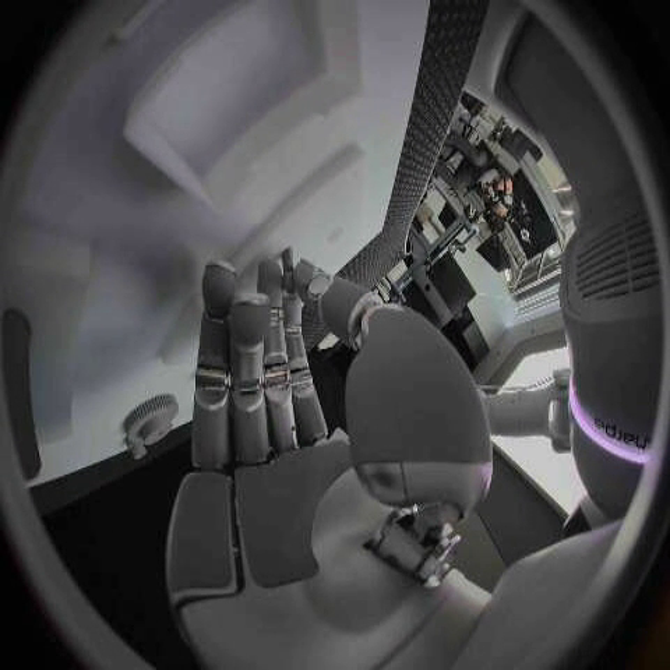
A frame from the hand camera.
Query: Compute the depth of pixel (362, 208) in camera coordinates.
Result: about 17.2 cm
Query: What's the range from the camera to pixel (222, 147)?
Result: about 5.0 cm
Query: What's the distance from my viewpoint to pixel (454, 302)?
Result: about 105.2 cm
Query: Distance from camera to pixel (452, 268): does it exceed 51 cm?
Result: yes
Query: By how much does the camera's distance to pixel (496, 279) exceed its distance to pixel (225, 212)?
Result: about 234.2 cm
